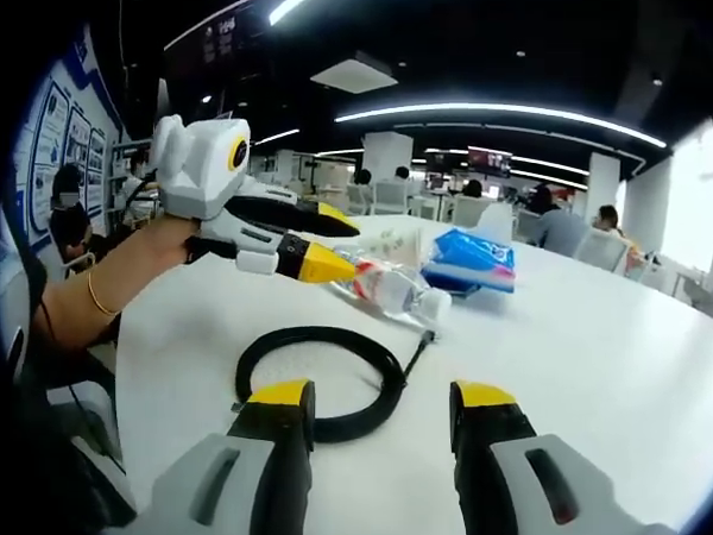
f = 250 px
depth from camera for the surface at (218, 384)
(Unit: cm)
Roughly 15.9 cm.

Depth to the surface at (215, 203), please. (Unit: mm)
Roughly 163 mm.

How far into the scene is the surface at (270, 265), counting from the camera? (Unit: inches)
Roughly 7.2 in.

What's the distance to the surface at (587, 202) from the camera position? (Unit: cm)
Roughly 328.4 cm.

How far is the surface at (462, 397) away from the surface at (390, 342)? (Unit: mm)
Roughly 154 mm.

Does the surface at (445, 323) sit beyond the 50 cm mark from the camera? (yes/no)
No.

